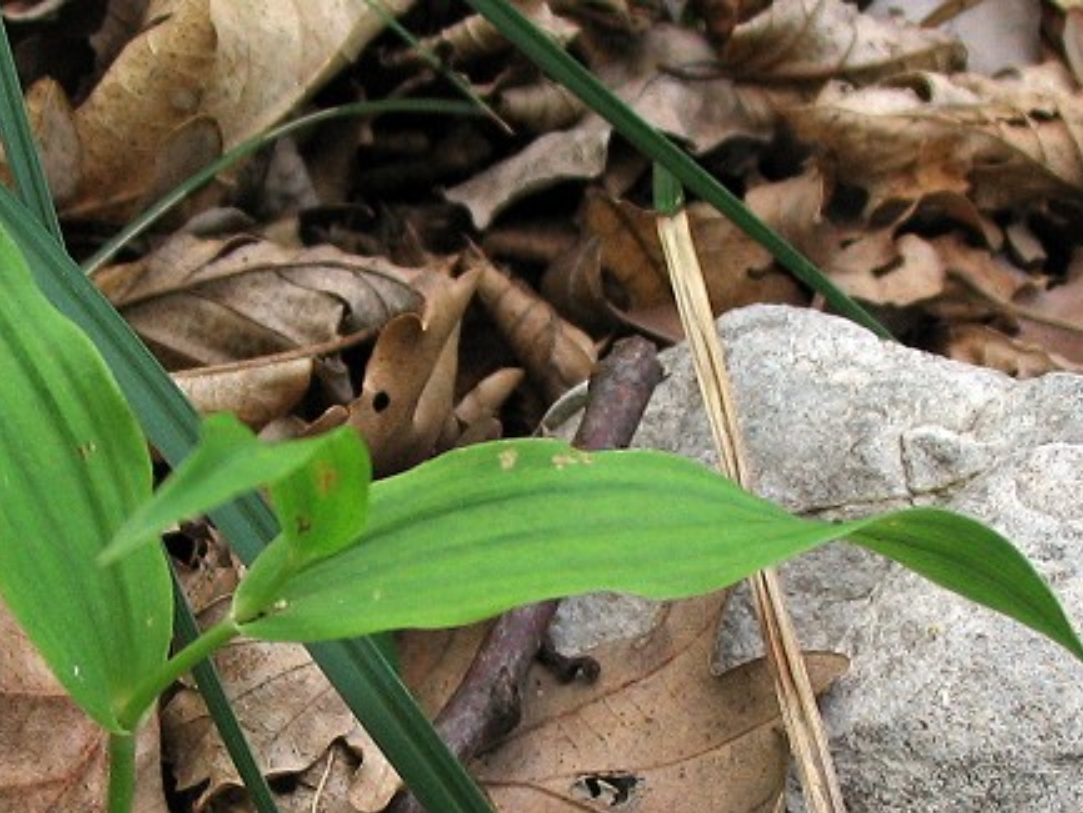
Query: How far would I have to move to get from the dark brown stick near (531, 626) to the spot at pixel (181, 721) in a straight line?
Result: Approx. 0.051 meters
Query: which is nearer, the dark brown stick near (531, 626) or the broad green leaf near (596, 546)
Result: The broad green leaf
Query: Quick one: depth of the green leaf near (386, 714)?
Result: Approx. 0.283 meters
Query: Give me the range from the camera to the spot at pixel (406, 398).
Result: Approx. 0.400 meters
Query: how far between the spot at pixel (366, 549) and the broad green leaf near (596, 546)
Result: Approx. 0.023 meters
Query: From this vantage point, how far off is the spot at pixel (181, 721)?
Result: Approx. 0.348 meters
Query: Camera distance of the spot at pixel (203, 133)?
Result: Approx. 0.445 meters
